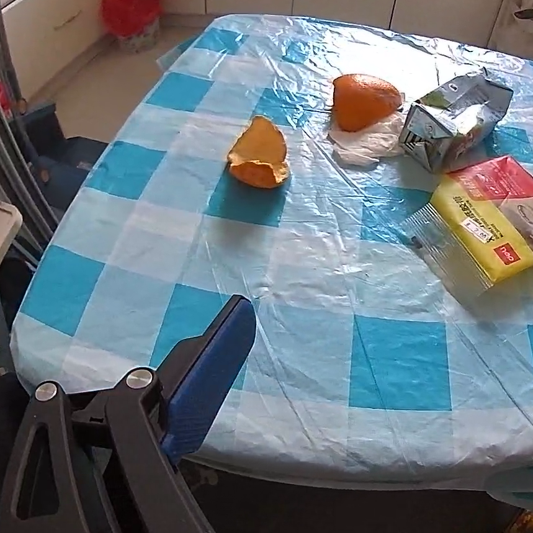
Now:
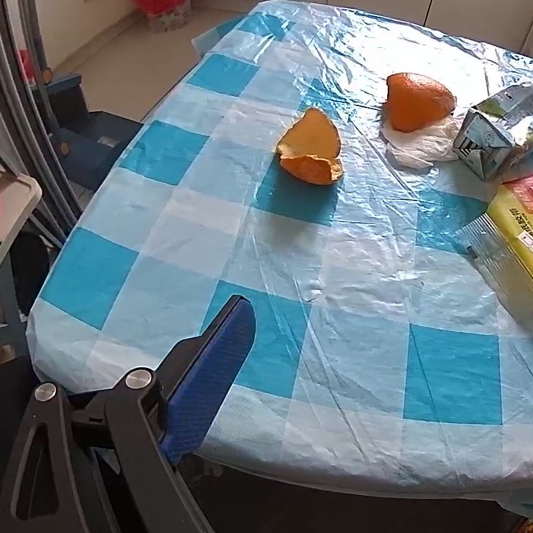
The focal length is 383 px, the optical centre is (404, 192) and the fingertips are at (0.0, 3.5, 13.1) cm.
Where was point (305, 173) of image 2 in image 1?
[250, 178]
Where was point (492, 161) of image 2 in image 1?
[437, 152]
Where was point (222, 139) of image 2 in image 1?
[178, 153]
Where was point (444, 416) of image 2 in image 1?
[390, 403]
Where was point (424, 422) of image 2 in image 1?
[370, 410]
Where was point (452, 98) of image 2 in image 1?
[399, 94]
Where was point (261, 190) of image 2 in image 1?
[213, 198]
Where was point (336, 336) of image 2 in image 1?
[283, 330]
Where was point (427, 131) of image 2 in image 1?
[373, 129]
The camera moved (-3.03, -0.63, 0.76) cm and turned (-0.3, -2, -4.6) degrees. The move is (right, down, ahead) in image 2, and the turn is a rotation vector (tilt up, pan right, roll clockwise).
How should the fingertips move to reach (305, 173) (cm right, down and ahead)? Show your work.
Match in image 1: (250, 178)
Lens distortion: too large to triangulate
Depth: about 24.5 cm
Right of the camera: about -6.5 cm
Down from the camera: about -1.2 cm
Offset = (right, down, depth) - fingertips = (-6.5, -1.2, 24.5) - (0.0, 3.5, 13.1) = (-6.5, -4.7, 11.4) cm
Would closing now pinch that exact spot? no
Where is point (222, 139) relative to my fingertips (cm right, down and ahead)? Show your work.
Match in image 1: (178, 153)
Lens distortion: too large to triangulate
Depth: about 26.9 cm
Right of the camera: about -14.0 cm
Down from the camera: about -4.1 cm
Offset = (right, down, depth) - fingertips = (-14.0, -4.1, 26.9) - (0.0, 3.5, 13.1) = (-14.0, -7.6, 13.8) cm
Would closing now pinch that exact spot? no
